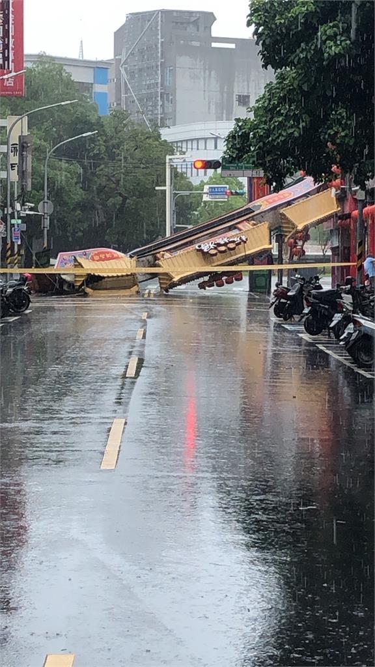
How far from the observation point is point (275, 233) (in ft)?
132

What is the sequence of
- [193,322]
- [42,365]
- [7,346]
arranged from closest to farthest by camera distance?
[42,365], [7,346], [193,322]

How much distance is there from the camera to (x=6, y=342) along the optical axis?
20719 millimetres

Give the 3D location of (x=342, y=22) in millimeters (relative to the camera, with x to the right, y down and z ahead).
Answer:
(2300, -4623, 16172)

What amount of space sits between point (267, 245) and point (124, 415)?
2673 centimetres

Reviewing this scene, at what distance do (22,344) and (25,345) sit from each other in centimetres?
27

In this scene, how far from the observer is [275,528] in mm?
7121

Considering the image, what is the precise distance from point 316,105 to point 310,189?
22423 mm

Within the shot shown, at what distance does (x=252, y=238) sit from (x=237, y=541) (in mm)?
31669

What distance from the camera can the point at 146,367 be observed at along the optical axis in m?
16.4

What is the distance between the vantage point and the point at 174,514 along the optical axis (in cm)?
746

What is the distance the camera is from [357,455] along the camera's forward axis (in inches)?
384

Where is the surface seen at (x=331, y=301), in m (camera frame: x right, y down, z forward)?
(2.91, -0.65, 21.94)

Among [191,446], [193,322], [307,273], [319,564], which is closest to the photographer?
[319,564]

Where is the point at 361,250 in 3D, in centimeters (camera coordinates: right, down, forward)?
(471, -224, 2941)

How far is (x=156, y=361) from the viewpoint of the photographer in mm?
17203

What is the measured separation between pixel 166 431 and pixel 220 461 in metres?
1.53

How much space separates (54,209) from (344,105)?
164 ft

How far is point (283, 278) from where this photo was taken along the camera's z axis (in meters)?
62.0

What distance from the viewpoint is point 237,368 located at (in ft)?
54.1

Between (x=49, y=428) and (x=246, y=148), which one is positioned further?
(x=246, y=148)
